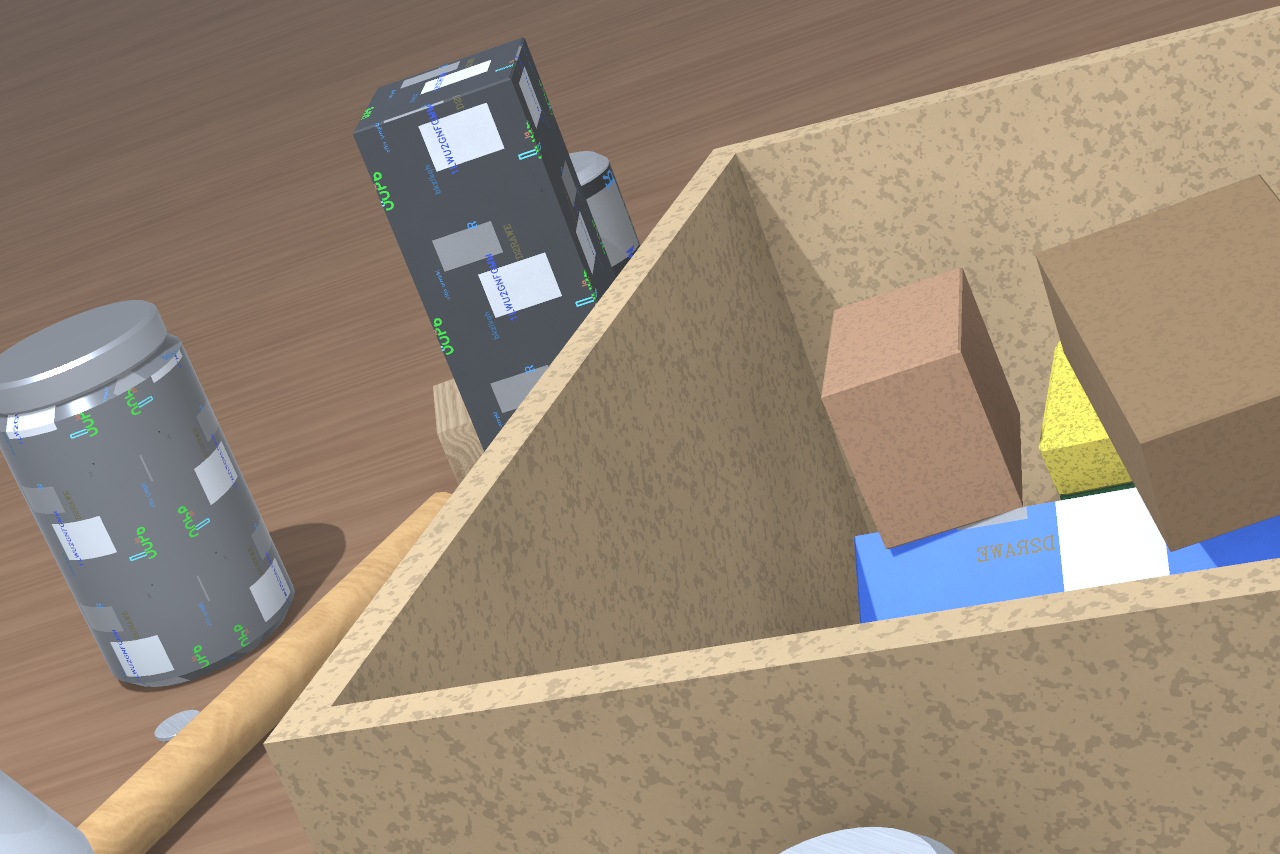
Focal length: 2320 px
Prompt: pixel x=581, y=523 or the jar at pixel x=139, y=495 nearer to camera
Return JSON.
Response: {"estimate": "pixel x=581, y=523"}

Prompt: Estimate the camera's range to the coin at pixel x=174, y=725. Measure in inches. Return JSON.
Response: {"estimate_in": 38.1}

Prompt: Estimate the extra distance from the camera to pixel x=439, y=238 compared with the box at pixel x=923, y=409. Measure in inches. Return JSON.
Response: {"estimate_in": 6.9}

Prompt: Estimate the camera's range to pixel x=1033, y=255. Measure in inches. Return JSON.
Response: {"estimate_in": 31.8}

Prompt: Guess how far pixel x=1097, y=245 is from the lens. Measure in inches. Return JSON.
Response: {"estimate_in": 28.8}

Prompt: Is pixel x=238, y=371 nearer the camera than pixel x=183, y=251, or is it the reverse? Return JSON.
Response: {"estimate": "pixel x=238, y=371"}

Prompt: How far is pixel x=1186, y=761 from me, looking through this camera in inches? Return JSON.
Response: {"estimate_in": 17.7}

